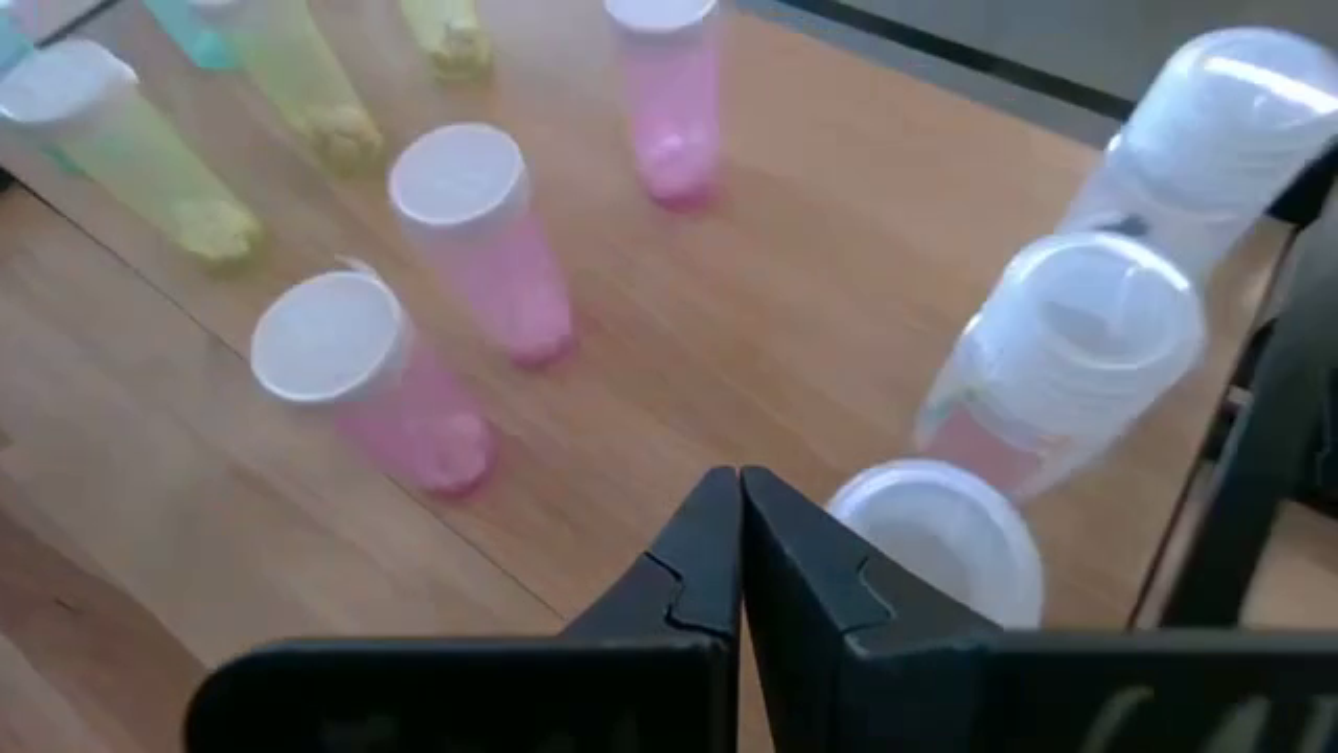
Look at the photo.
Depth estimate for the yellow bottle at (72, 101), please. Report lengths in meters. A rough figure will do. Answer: 0.15 meters
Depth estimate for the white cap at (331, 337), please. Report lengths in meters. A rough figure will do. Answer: 0.12 meters
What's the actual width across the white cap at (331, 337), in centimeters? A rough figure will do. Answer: 3 centimeters
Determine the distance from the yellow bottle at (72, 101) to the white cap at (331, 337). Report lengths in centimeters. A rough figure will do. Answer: 10 centimeters
